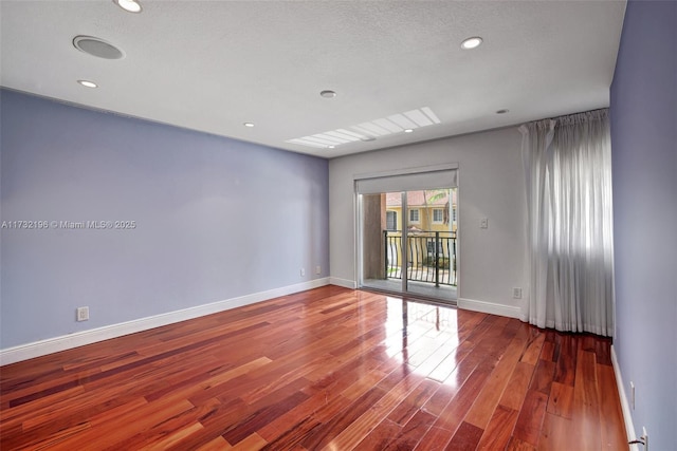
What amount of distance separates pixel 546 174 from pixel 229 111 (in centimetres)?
374

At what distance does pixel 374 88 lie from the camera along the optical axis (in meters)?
2.71

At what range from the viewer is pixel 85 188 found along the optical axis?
3168 millimetres

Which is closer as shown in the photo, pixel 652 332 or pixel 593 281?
pixel 652 332

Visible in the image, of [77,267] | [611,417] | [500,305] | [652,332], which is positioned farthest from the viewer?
[500,305]

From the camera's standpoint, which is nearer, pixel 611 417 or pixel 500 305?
pixel 611 417

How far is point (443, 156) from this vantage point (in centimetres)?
445

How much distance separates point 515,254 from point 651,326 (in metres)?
2.74

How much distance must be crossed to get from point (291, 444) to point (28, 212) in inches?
127

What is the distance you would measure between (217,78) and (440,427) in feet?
10.1

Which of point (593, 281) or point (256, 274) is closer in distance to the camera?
point (593, 281)

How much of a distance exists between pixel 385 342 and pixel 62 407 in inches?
105

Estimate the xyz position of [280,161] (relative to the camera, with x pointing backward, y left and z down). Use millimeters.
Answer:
(-5121, 992, -1111)

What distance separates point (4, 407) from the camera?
213 cm

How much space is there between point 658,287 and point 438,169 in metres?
3.52

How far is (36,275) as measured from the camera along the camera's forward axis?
288 centimetres

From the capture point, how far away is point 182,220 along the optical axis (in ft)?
12.9

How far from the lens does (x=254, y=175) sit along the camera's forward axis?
4.73m

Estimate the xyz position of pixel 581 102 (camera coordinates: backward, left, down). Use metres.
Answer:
(-3.10, -2.53, -1.28)

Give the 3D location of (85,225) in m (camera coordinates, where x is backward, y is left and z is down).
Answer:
(-3.17, 2.70, 0.00)

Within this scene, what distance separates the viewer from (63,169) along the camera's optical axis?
3033 mm

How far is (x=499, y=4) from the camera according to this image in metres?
1.66

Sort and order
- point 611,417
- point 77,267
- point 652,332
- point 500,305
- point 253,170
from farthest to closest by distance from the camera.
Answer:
point 253,170 → point 500,305 → point 77,267 → point 611,417 → point 652,332
